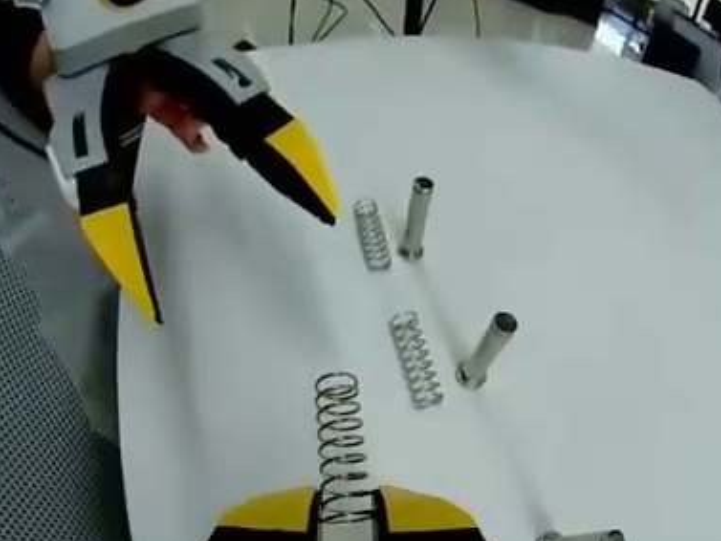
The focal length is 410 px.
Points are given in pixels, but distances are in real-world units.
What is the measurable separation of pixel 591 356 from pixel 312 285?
180 millimetres

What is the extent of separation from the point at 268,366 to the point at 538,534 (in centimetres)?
16.9

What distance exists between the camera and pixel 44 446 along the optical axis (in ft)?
0.479

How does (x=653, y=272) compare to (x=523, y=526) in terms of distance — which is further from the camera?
(x=653, y=272)

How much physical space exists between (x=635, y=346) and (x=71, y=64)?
356 mm

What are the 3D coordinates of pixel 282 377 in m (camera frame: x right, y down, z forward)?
(-0.041, 0.056, 0.206)

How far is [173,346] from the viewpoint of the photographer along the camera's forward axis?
0.700 ft

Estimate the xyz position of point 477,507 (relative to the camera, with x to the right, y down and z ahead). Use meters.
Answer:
(0.059, 0.112, 0.166)

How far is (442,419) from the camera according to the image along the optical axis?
7.65 inches

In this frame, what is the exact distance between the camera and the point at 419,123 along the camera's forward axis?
0.365 meters

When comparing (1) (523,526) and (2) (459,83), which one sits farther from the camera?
(2) (459,83)

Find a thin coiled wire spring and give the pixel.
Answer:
(337,425)

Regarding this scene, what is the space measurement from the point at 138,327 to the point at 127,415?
57mm

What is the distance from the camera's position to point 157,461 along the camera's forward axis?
17.1 cm

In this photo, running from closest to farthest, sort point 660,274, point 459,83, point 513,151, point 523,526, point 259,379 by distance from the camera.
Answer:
point 523,526 → point 259,379 → point 660,274 → point 513,151 → point 459,83

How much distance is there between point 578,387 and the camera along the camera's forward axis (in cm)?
20.7

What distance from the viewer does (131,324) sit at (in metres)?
0.221

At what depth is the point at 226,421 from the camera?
18.8 cm
